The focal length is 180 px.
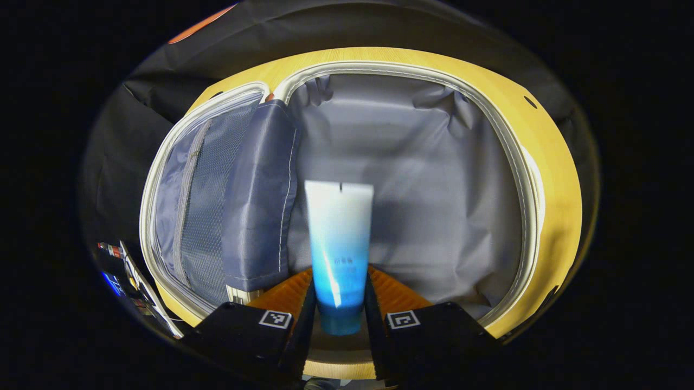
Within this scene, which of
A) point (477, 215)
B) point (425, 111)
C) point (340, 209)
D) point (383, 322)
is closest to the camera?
point (383, 322)

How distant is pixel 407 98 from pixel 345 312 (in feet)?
0.785

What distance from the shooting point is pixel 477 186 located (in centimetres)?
12.4

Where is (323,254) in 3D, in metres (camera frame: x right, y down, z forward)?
(-0.014, 0.040, 0.099)

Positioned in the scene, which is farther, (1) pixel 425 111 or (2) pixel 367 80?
(1) pixel 425 111

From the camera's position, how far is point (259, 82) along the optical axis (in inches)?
5.13

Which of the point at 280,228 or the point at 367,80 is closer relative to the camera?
the point at 280,228

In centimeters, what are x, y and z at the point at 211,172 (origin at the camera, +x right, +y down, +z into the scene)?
(-13.2, -2.7, 12.9)

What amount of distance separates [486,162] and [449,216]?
0.225 ft

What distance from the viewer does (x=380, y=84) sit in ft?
0.481

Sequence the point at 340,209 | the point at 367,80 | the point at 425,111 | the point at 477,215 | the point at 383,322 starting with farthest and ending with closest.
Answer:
the point at 425,111, the point at 367,80, the point at 477,215, the point at 340,209, the point at 383,322

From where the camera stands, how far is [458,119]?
137 millimetres

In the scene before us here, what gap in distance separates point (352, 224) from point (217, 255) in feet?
0.392

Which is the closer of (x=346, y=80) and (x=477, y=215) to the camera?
(x=477, y=215)

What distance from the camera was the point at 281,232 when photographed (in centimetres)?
11.3

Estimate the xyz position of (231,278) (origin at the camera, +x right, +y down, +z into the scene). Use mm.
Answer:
(-68, 55, 74)

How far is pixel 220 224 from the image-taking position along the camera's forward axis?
113 millimetres

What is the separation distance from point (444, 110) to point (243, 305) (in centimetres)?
26.3

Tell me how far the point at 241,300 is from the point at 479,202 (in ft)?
0.664

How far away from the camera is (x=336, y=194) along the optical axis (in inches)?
3.86

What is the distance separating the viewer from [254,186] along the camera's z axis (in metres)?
0.096

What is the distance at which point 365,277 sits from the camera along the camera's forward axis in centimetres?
10.4

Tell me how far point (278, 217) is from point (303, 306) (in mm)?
69
